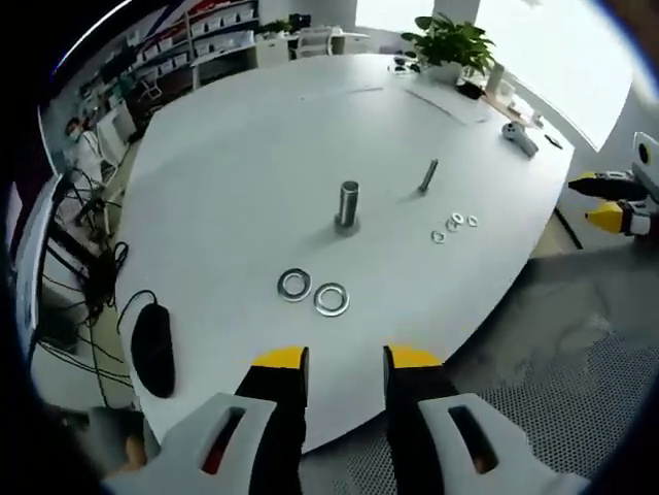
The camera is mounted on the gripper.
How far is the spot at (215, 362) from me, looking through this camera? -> The spot at (215, 362) sits about 18.1 cm away.
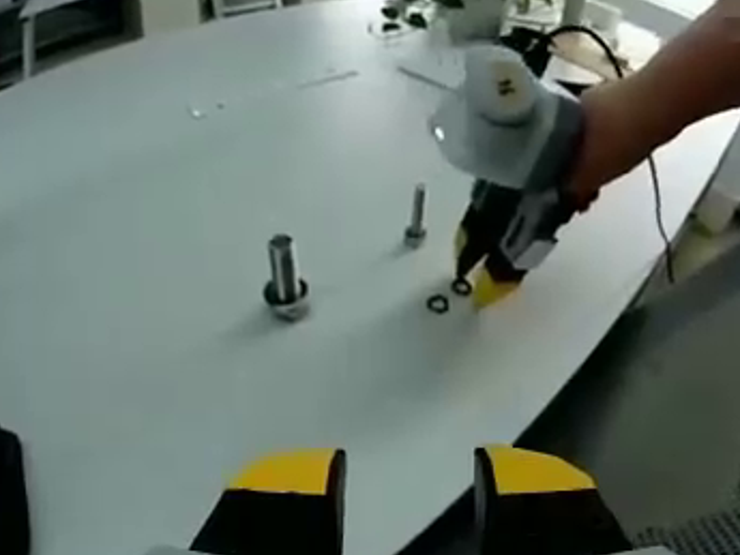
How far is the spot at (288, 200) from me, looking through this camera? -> The spot at (288, 200) sits about 46.9 cm away.
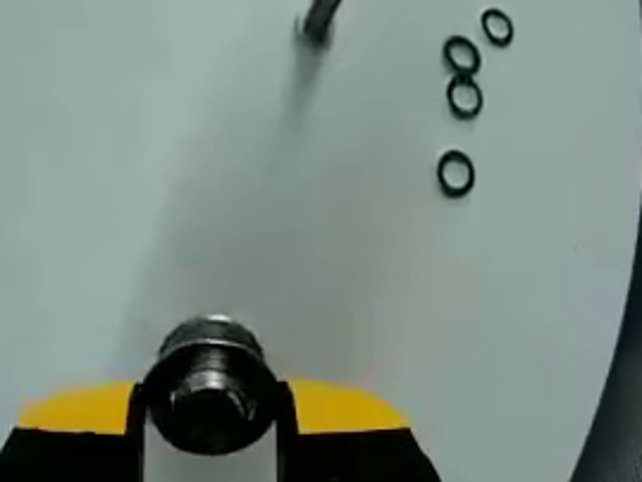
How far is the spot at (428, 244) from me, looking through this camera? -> The spot at (428, 244) sits about 20.6 cm away.
